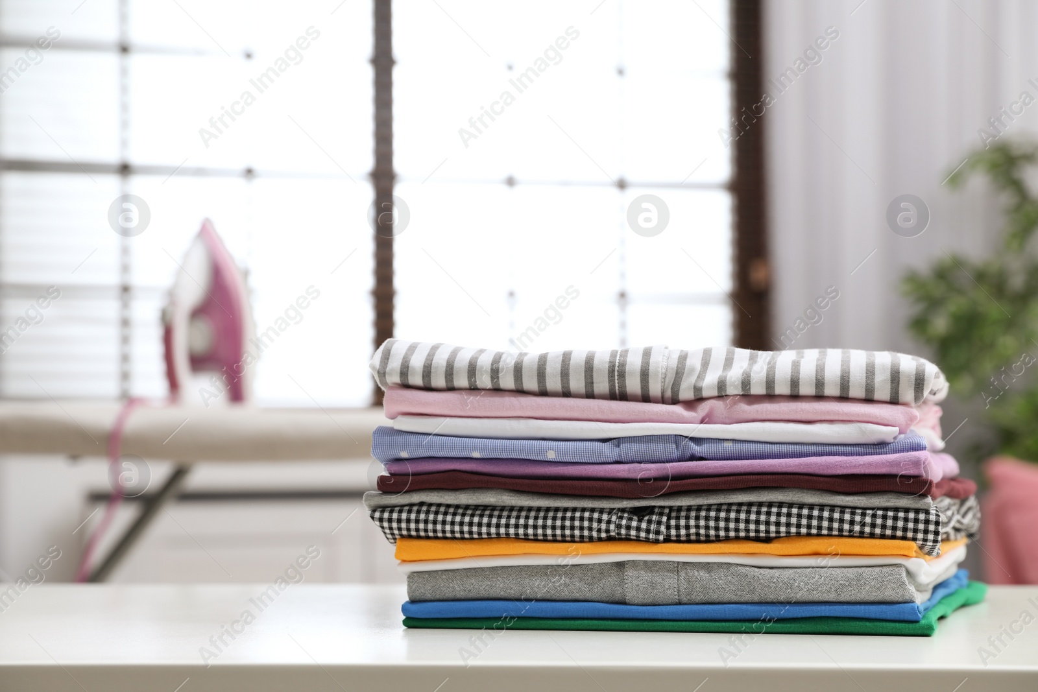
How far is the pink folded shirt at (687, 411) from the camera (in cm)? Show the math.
Opposite edges: (384, 401), (917, 415)
Real size across the line of sight ≈ 32.4 cm
Size in the image = √((917 - 384)² + (415 - 401)²) = 533 px
Focal length ≈ 2710 px
Distance from the camera = focal length · real size / size in the image = 2710 · 32.4 / 533 = 164.7 cm
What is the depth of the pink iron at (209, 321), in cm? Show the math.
Opposite edges: (198, 232), (198, 400)
Real size across the line of sight ≈ 15.1 cm
Size in the image = 400 - 232 = 168 px
Distance from the camera = focal length · real size / size in the image = 2710 · 15.1 / 168 = 243.6 cm
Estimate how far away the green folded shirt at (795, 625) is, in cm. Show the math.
Opposite edges: (402, 626), (986, 585)
Real size across the line of sight ≈ 35.2 cm
Size in the image = √((986 - 402)² + (626 - 585)²) = 585 px
Distance from the camera = focal length · real size / size in the image = 2710 · 35.2 / 585 = 163.1 cm
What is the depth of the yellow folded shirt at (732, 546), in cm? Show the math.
Opposite edges: (395, 550), (919, 546)
Real size across the line of sight ≈ 31.7 cm
Size in the image = √((919 - 395)² + (550 - 546)²) = 524 px
Distance from the camera = focal length · real size / size in the image = 2710 · 31.7 / 524 = 163.9 cm
